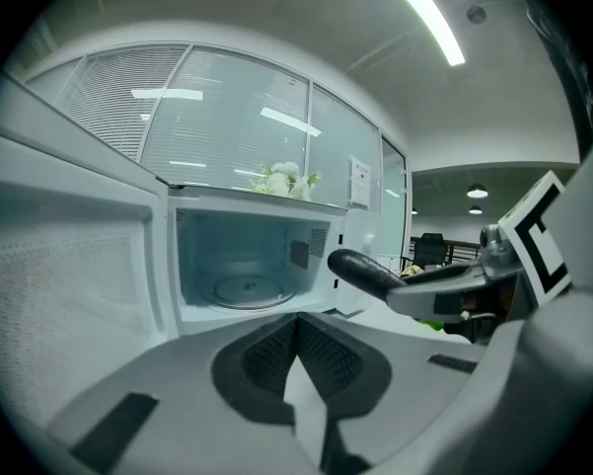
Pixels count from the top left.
How far does the camera sit from pixel (403, 127)?

Approximately 1.94m

Could you estimate how far pixel (376, 136) is from the camera?

Approximately 1.51m

How much farther from the viewer is pixel (365, 195) than pixel (201, 182)?

Approximately 0.69m

